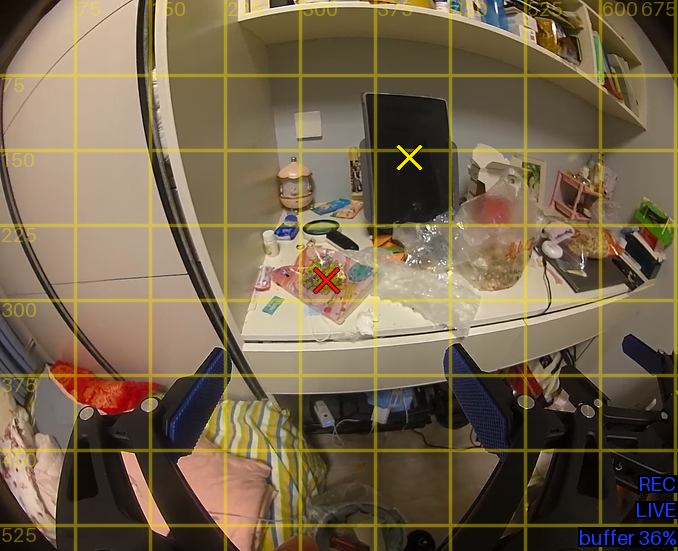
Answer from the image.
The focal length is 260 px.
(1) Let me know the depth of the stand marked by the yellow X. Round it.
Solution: 0.55 m.
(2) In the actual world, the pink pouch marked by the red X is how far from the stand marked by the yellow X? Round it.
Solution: 0.34 m.
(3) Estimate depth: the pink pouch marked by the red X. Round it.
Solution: 0.54 m.
